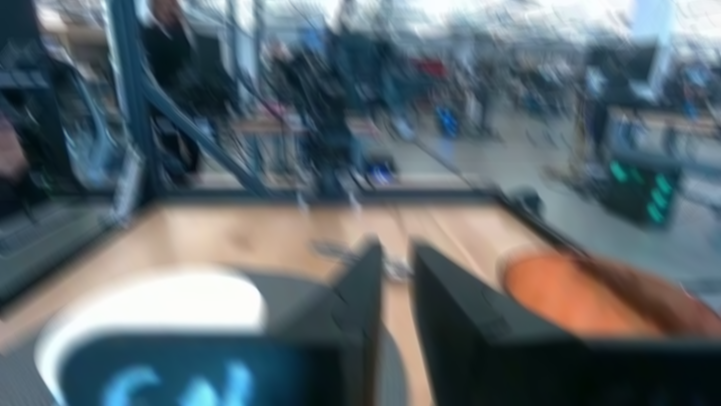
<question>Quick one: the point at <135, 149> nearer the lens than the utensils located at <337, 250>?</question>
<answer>No.</answer>
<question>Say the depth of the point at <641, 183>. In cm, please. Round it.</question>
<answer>293</answer>
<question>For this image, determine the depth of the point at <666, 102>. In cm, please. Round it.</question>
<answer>311</answer>
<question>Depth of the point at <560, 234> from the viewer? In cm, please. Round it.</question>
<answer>63</answer>
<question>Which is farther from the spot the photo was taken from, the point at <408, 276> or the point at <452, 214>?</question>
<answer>point at <452, 214></answer>
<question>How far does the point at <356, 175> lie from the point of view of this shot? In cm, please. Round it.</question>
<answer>83</answer>
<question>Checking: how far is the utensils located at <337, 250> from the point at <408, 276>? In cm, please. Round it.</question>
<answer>13</answer>
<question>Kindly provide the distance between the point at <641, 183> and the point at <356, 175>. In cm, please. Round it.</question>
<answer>313</answer>
